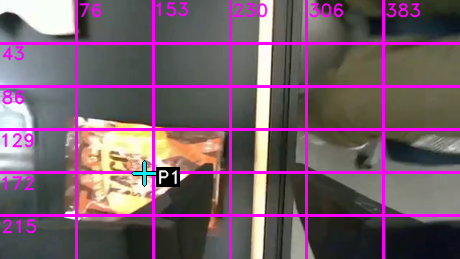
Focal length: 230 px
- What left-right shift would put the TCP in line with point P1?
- Best guess: 2.8 in left.
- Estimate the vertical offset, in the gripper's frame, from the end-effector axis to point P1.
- Jog 1.1 in down.
